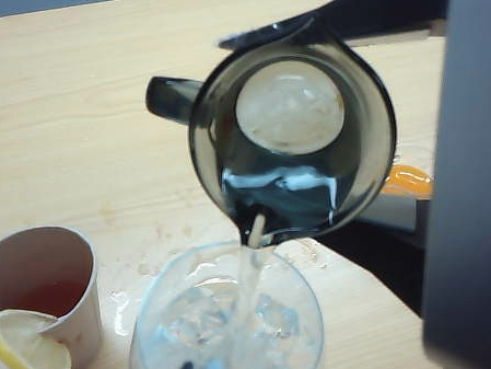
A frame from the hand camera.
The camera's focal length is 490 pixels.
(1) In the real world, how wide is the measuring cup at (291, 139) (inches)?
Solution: The measuring cup at (291, 139): about 2.3 in.
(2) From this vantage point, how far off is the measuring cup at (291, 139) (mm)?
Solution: Approximately 160 mm.
